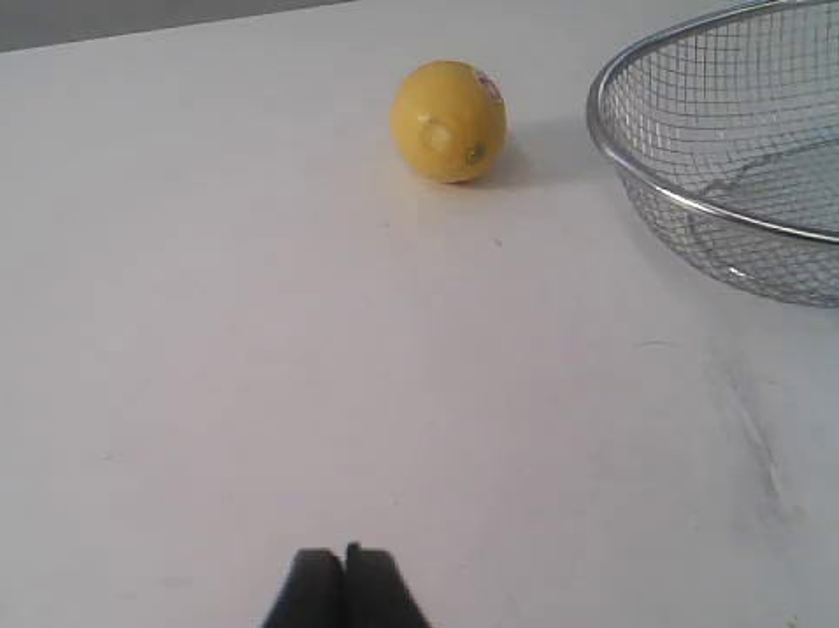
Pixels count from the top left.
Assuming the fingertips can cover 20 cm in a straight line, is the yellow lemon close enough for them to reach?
No

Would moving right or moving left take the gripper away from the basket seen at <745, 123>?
left

